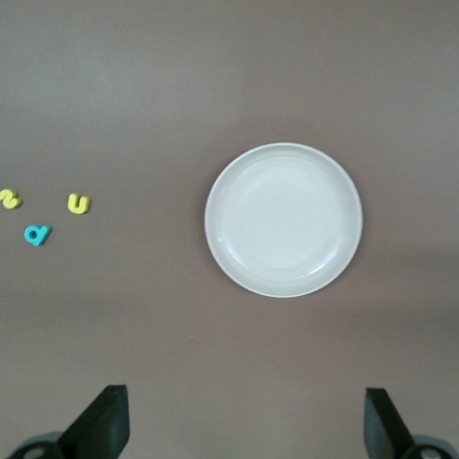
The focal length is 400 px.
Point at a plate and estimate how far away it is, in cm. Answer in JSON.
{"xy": [285, 207], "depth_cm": 52.5}
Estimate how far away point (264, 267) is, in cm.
54.2
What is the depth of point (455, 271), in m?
0.547
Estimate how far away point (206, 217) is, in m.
0.508
